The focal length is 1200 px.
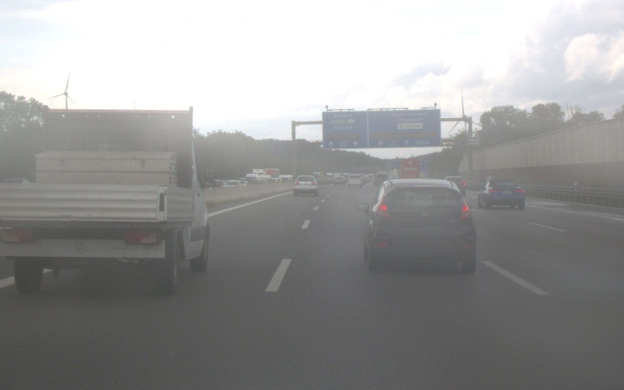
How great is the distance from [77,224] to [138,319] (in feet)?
4.80

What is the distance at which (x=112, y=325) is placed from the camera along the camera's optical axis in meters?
12.0

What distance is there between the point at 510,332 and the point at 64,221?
4566 mm

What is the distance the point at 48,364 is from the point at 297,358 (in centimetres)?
201

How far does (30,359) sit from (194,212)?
6022mm

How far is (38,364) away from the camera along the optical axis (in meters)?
9.57

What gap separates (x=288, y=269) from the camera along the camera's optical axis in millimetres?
19431

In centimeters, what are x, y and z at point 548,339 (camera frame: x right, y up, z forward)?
(225, -136, 1138)

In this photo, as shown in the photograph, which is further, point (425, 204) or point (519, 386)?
point (425, 204)

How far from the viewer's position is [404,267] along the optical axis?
55.3 feet

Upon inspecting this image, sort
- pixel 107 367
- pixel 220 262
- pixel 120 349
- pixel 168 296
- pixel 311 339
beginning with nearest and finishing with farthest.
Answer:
1. pixel 107 367
2. pixel 120 349
3. pixel 311 339
4. pixel 168 296
5. pixel 220 262

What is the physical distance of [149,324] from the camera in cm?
1213

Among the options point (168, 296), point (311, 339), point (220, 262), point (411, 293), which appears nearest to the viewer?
point (311, 339)

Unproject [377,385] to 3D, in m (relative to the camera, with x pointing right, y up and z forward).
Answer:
(0.48, -1.38, 8.74)

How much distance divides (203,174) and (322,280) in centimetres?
242

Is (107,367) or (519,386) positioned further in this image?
(107,367)

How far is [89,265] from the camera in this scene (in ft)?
39.8

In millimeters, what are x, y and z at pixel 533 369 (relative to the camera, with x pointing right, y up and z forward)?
(1775, -1385, 9605)

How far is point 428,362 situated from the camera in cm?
990

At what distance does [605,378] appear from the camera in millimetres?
9187

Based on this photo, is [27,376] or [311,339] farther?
[311,339]

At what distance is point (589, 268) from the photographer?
20.1m

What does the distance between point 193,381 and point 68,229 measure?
337cm
